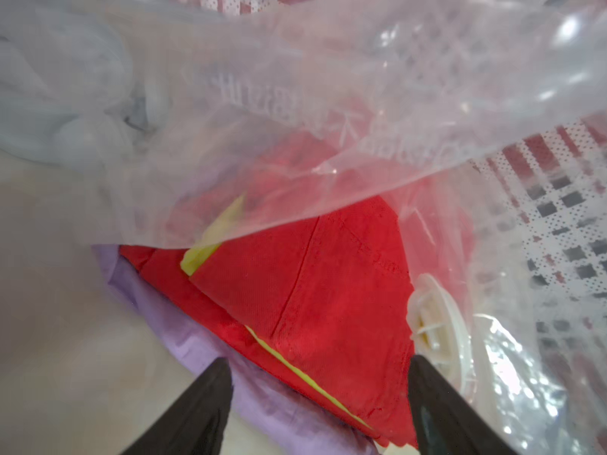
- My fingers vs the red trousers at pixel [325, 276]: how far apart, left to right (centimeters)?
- right by 0.6 cm
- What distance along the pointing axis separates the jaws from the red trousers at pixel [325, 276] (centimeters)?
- 10.6 cm
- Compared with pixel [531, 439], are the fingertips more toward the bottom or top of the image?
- top
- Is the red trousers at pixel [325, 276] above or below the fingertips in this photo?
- above
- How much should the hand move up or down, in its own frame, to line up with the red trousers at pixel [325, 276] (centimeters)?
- down by 4.1 cm
